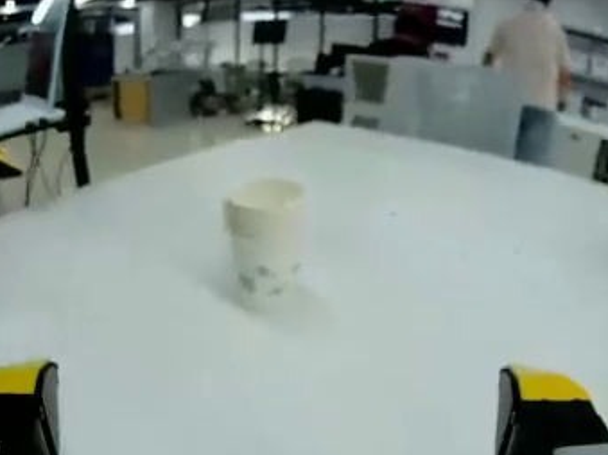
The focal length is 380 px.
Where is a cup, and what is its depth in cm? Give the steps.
Position in the image: (277, 231)
Opposite edges: (232, 245), (300, 245)
Size in the image = 300 - 232 = 68 px
Physical size ≈ 6.3 cm
Distance from the camera = focal length × physical size / size in the image = 380 × 6.3 / 68 = 35.2 cm
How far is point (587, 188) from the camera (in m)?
0.723
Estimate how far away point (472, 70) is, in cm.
98.6
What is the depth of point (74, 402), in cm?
23.0
